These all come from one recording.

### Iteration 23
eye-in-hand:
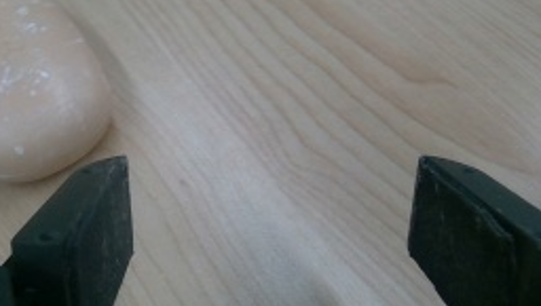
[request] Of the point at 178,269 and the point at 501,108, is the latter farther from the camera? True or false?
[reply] True.
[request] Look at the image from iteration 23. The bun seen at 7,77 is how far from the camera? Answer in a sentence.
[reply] The picture puts the bun seen at 7,77 at a depth of 14.1 centimetres.
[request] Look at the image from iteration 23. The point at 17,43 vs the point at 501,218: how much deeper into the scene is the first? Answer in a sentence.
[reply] How much farther the point at 17,43 is than the point at 501,218 from the camera: 7.0 centimetres.

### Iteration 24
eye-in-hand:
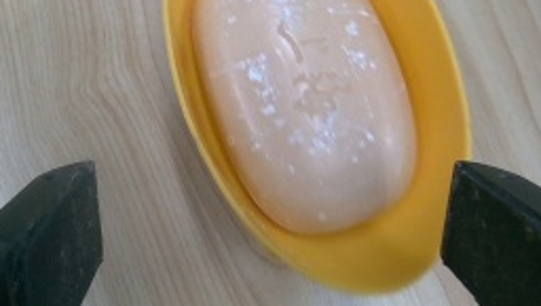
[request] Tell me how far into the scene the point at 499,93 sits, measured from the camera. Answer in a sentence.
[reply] The scene depth at the point at 499,93 is 18.4 centimetres.
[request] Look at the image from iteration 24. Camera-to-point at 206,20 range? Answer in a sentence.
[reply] Seen from the camera, the point at 206,20 lies at a depth of 13.0 centimetres.

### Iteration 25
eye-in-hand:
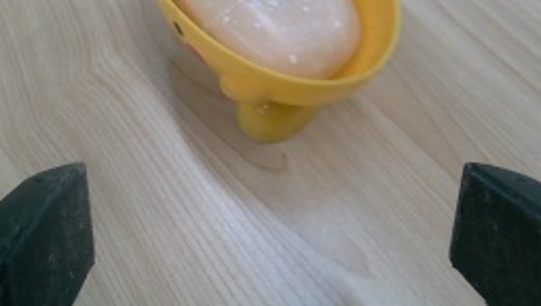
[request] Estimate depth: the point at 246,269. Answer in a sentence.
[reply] The distance from the camera to the point at 246,269 is 15.7 centimetres.
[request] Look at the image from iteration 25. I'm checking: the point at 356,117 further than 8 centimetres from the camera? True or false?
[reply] True.
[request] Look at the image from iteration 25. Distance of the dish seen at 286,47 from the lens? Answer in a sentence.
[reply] The picture puts the dish seen at 286,47 at a depth of 14.9 centimetres.
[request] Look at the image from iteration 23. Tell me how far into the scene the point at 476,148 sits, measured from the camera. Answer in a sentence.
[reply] The point at 476,148 has a depth from the camera of 17.2 centimetres.
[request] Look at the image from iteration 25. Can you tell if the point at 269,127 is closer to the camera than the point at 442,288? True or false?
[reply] False.
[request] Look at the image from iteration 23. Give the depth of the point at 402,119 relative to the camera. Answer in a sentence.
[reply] Seen from the camera, the point at 402,119 lies at a depth of 17.7 centimetres.
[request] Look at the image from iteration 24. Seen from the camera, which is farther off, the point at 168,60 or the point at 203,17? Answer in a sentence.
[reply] Of the point at 168,60 and the point at 203,17, the more remote from the camera is the point at 168,60.
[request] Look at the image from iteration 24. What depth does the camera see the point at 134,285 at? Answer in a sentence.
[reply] The picture puts the point at 134,285 at a depth of 16.1 centimetres.
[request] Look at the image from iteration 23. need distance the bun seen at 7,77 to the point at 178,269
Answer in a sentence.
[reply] The 3D distance between the bun seen at 7,77 and the point at 178,269 comes to 8.2 centimetres.
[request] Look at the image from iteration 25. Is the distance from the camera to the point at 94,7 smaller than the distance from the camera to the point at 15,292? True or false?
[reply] False.
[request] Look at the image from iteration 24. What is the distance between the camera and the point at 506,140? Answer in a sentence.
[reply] The range from the camera to the point at 506,140 is 18.1 centimetres.
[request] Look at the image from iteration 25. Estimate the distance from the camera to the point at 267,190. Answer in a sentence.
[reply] From the lens, the point at 267,190 is about 17.3 centimetres away.
